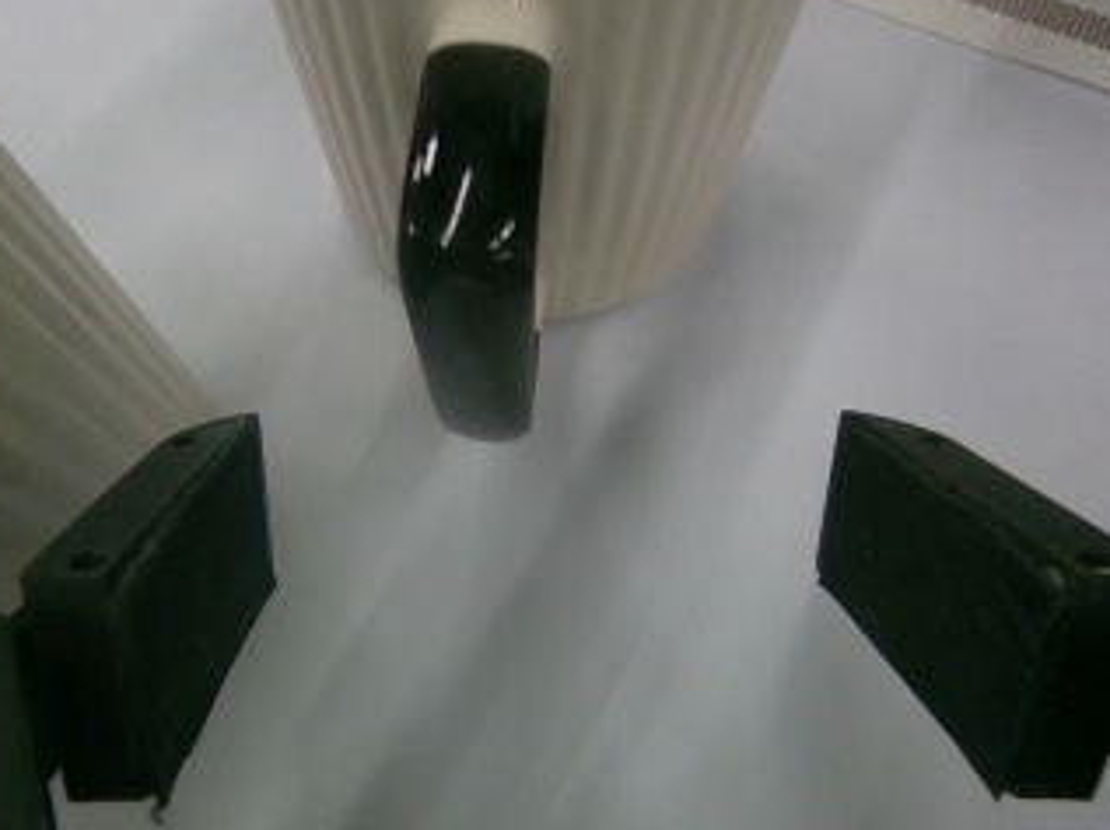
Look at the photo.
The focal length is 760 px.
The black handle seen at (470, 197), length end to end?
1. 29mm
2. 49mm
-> 2
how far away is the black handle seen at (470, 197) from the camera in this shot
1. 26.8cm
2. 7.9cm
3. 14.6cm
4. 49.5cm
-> 2
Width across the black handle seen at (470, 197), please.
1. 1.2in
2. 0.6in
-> 2
